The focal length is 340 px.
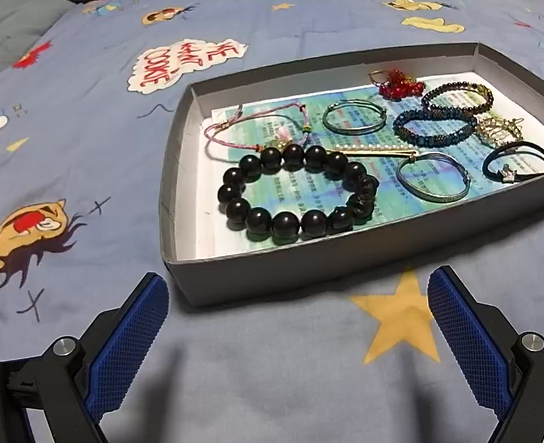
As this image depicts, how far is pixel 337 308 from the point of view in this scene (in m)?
0.150

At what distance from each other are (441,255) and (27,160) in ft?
1.167

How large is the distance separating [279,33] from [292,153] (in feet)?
0.942

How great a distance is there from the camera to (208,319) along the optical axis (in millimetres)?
152

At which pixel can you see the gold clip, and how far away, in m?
(499, 132), 0.213 m

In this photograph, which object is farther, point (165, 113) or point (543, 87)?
point (165, 113)

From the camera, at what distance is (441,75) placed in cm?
28.1

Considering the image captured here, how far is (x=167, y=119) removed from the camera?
281 millimetres

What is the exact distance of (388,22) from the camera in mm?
410

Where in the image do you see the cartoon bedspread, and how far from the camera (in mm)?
(92, 159), 257 mm

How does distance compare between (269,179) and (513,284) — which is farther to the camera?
(269,179)

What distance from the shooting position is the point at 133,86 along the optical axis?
339 millimetres

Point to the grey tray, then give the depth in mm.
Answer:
[381, 242], 141 mm

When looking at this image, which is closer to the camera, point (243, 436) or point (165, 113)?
point (243, 436)

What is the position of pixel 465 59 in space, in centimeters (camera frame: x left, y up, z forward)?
(-19.6, 16.1, 27.2)

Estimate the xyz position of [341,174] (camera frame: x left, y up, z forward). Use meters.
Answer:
(-0.043, 0.029, 0.204)

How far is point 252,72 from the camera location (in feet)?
0.869

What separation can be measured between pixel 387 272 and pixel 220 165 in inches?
5.20

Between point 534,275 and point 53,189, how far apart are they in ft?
1.122

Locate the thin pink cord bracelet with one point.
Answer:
[253,132]

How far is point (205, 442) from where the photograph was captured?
0.118m
